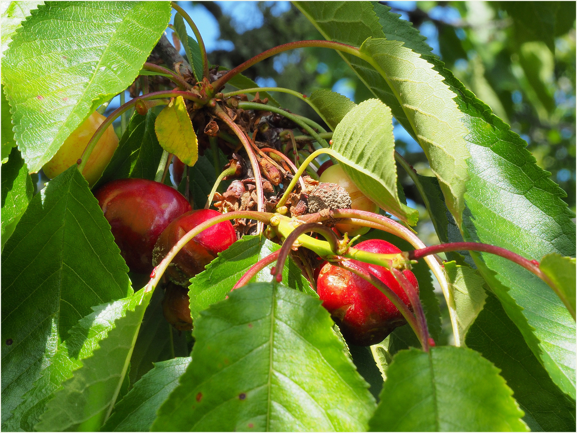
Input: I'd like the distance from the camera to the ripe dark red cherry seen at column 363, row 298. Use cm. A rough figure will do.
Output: ~14cm
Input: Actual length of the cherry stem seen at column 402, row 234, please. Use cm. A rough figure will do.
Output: ~4cm
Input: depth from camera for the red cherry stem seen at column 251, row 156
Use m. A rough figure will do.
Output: ~0.15m
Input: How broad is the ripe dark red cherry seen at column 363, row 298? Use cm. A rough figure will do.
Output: ~2cm
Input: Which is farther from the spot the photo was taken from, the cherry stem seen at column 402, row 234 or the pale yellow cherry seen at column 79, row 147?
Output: the pale yellow cherry
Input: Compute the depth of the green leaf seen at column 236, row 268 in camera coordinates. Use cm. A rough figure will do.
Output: ~14cm
